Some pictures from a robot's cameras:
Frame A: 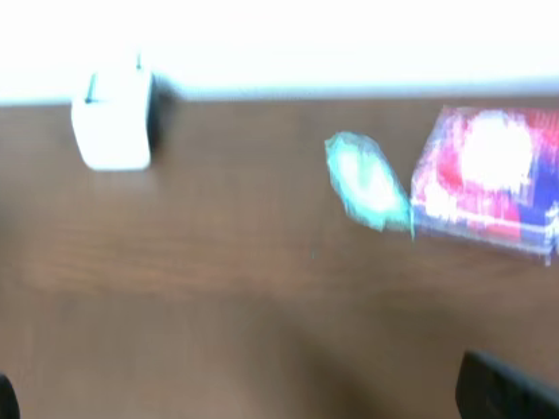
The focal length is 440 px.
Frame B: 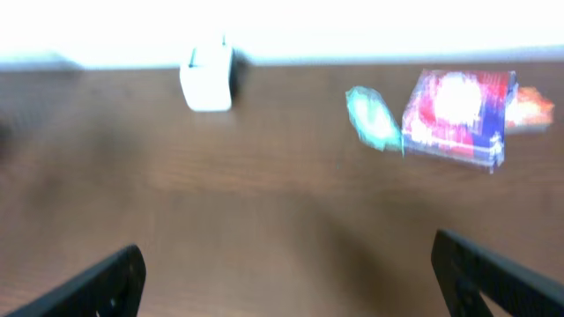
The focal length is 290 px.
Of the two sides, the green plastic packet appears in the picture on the right.
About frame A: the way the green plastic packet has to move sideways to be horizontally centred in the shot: left.
